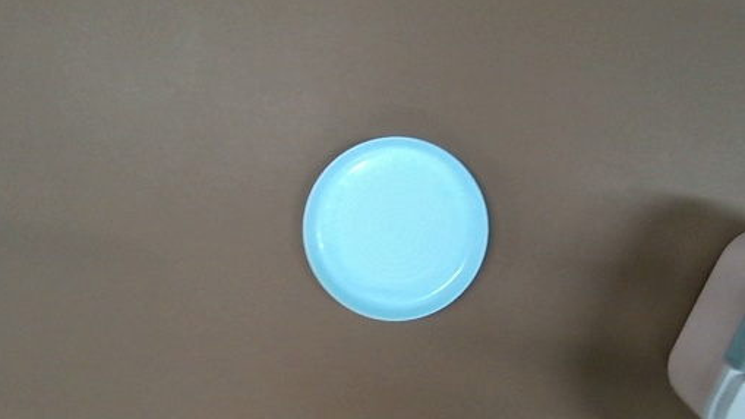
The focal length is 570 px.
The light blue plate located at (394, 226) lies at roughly 58.4 centimetres from the camera.
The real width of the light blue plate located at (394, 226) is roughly 18.7 centimetres.
